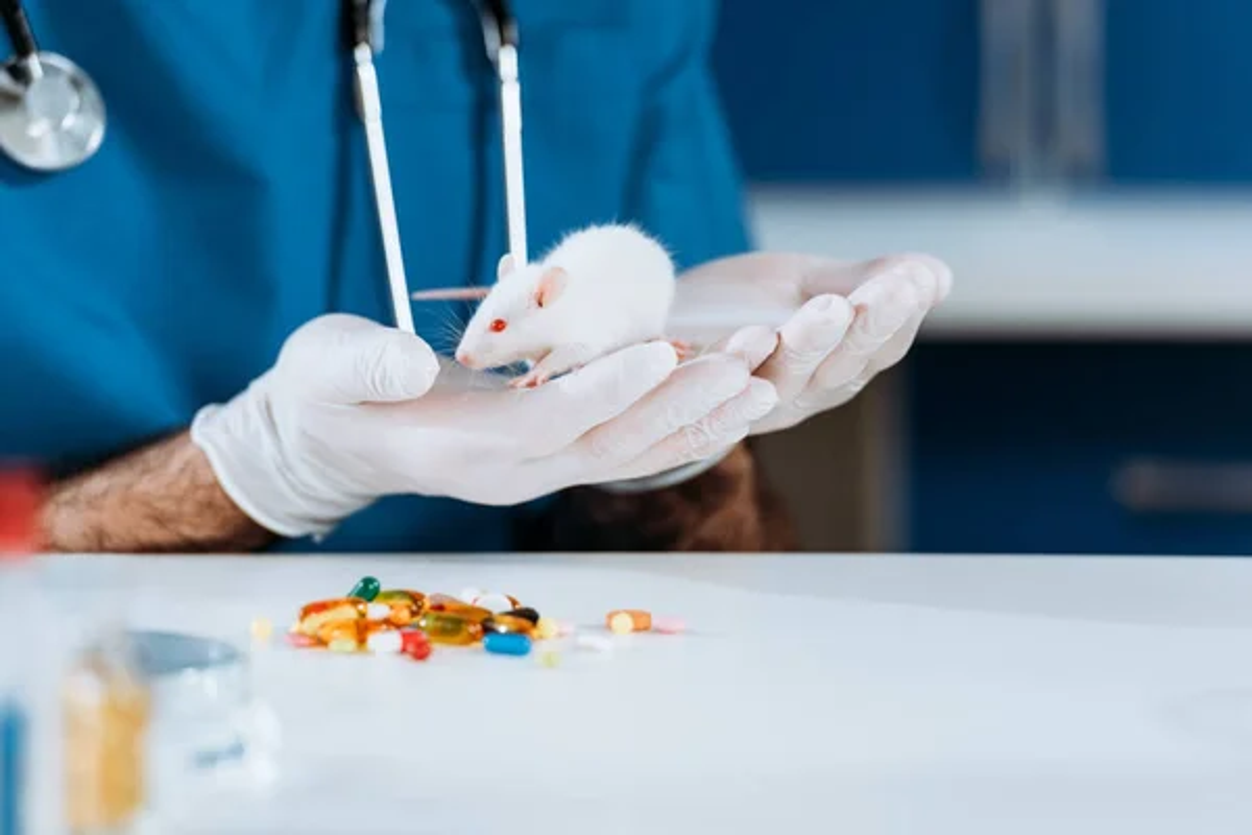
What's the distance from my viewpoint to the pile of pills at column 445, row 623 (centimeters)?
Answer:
approximately 84.4 centimeters
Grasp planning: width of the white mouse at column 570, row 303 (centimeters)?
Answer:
approximately 3.9 centimeters
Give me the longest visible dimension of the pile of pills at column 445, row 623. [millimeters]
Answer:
approximately 128 millimeters
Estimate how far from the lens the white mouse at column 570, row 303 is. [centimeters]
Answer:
approximately 94.2 centimeters
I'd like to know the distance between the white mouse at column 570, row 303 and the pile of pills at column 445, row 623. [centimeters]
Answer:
approximately 14.4 centimeters
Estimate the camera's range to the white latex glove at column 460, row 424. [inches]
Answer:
approximately 38.2 inches
